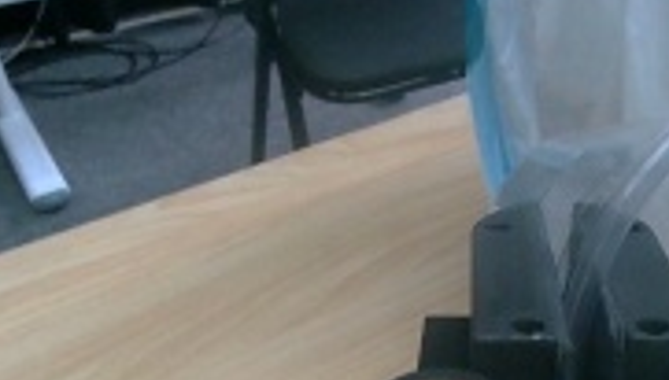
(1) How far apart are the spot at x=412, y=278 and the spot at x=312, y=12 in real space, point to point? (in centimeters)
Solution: 76.3 centimeters
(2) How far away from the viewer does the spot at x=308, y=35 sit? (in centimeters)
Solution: 106.6 centimeters
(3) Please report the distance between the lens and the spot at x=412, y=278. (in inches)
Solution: 16.6 inches
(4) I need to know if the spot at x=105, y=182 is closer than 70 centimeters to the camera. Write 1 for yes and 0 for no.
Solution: 0
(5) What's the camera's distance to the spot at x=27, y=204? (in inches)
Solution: 62.1 inches
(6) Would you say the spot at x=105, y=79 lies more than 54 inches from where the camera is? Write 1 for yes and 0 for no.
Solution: 1
